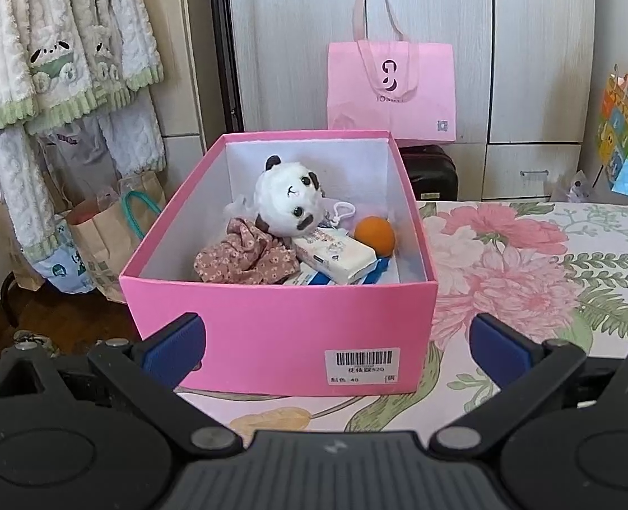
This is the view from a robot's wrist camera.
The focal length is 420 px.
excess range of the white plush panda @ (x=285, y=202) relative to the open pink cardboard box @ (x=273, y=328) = 4.8 in
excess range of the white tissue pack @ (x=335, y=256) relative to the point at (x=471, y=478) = 13.0 in
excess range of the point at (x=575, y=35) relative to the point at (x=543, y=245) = 18.3 in
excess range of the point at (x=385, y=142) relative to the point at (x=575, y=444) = 16.4 in
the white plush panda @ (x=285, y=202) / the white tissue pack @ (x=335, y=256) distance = 2.7 in
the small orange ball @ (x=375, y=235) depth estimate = 16.4 in
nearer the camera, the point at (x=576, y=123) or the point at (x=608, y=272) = the point at (x=608, y=272)
